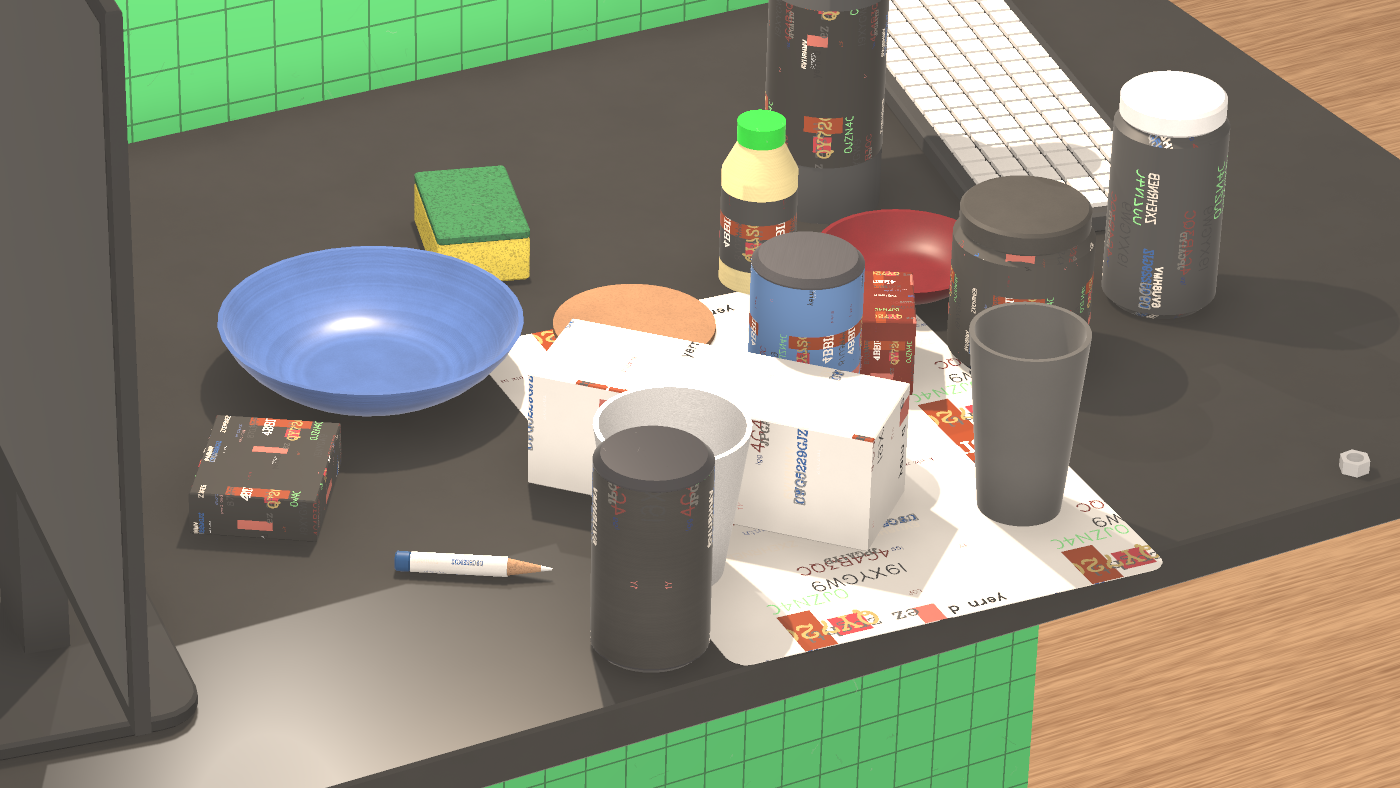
Prompt: Find the depth of the bottle at (755, 194). I need it in metres.
Response: 2.94

Prompt: What's the distance from my viewpoint to the jar at (1019, 251)? I need it in metres.
Response: 2.85

Prompt: How far is the sponge at (474, 219) from where the picture was taken? I need it in metres.
Response: 2.98

Prompt: What's the camera's distance to the spot at pixel (17, 136)? I need it in metres.
Response: 2.33

Prompt: what depth is the marker at (463, 564) at
I need it in metres.
Response: 2.68

Prompt: The spot at pixel (69, 751) and the spot at pixel (890, 7): which is further from the camera?
Response: spot at pixel (890, 7)

